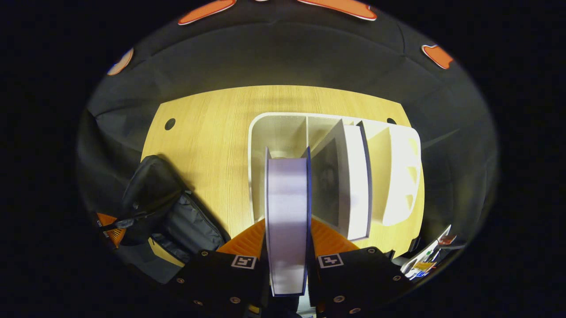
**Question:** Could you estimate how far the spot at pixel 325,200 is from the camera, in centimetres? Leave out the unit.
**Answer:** 20.2

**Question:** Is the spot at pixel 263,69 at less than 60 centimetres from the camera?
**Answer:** Yep.

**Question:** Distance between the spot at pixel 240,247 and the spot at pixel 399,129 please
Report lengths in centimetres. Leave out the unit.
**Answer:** 32.3

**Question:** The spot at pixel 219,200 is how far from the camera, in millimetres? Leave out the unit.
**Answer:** 347

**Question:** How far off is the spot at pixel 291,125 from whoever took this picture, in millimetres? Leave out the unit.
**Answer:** 231

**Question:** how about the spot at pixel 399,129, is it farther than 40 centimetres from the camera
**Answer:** Nope.

